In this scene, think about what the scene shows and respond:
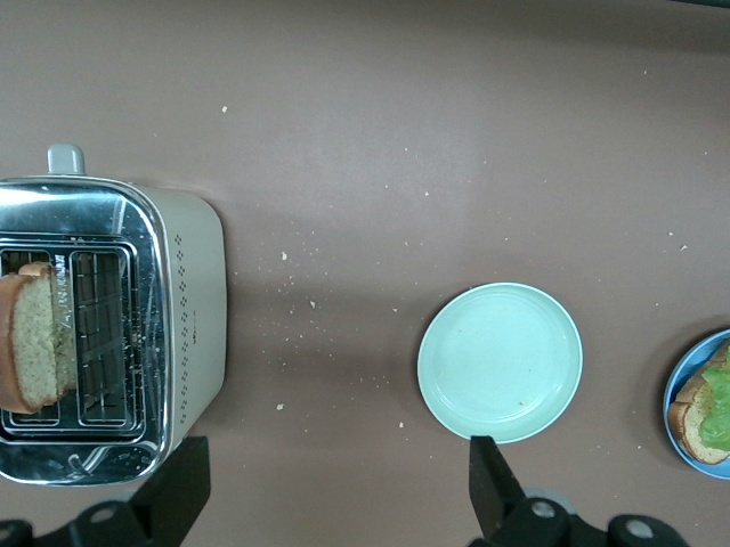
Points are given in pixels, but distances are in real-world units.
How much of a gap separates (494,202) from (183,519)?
1.540ft

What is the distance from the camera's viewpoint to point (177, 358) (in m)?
0.361

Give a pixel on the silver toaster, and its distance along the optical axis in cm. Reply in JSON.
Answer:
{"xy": [184, 308], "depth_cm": 37.5}

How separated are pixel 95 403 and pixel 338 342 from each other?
258 mm

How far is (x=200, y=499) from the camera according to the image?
0.143 m

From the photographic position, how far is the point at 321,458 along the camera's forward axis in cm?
55.4

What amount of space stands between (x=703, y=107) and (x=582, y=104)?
145 mm

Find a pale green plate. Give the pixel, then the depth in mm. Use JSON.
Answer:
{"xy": [500, 362], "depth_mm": 542}

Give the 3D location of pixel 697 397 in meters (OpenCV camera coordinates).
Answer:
(0.393, 0.142, 0.524)

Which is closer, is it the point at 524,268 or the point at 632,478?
the point at 524,268

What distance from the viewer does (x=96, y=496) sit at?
0.546 metres

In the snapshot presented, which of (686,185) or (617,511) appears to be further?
(617,511)

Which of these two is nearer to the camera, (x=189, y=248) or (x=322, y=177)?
(x=189, y=248)

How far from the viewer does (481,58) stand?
49.9cm

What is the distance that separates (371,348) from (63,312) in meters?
0.317

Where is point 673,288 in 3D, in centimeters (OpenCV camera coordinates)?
(37.8, 1.3, 54.3)

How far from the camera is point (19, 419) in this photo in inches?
13.52

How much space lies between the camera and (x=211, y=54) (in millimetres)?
487

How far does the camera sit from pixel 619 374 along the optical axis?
555mm

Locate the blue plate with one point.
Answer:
[714, 468]
